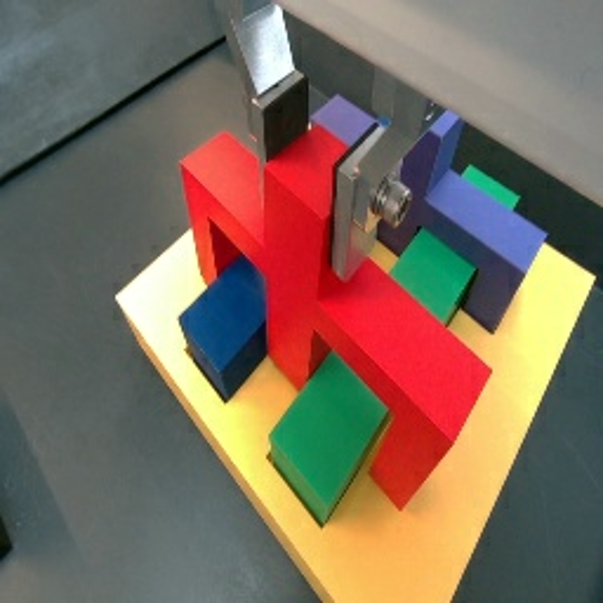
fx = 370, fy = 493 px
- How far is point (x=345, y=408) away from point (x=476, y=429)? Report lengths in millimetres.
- 81 millimetres
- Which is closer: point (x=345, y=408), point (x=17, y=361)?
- point (x=345, y=408)
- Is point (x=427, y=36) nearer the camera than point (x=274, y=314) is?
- yep
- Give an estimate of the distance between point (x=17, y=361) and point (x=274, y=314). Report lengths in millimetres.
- 231 millimetres
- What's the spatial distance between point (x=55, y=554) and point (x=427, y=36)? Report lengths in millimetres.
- 280 millimetres
